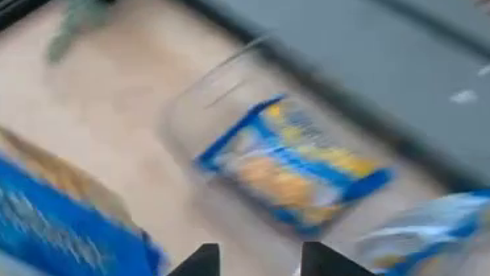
Query: State the distance between the gripper fingertips and the blue-yellow Maruchan packet near 290,168. Roughly is fine. Don't use digits.
Result: twenty-nine centimetres
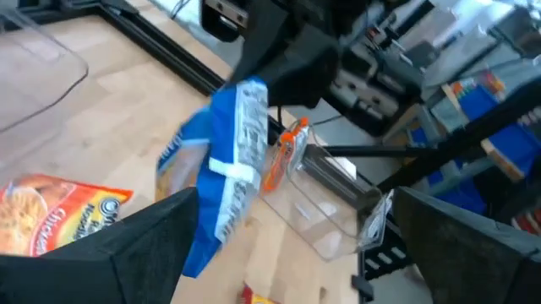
Query: State the distance between the gripper fingertips and the orange packet near 57,209. Roughly is fine. Don't use digits.
Result: twenty-nine centimetres
